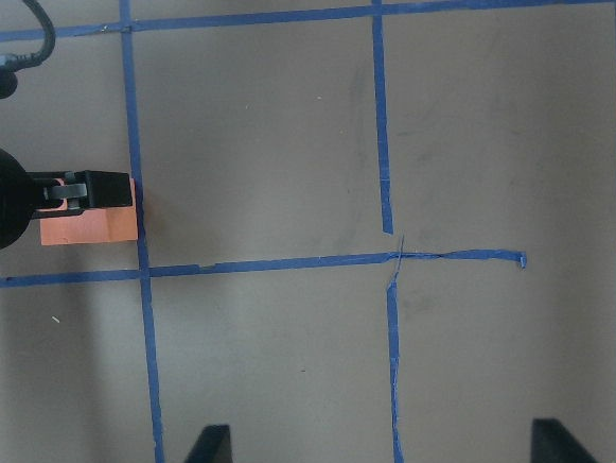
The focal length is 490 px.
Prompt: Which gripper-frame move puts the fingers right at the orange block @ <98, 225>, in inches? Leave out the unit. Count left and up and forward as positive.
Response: [+8.8, +2.2, +10.6]

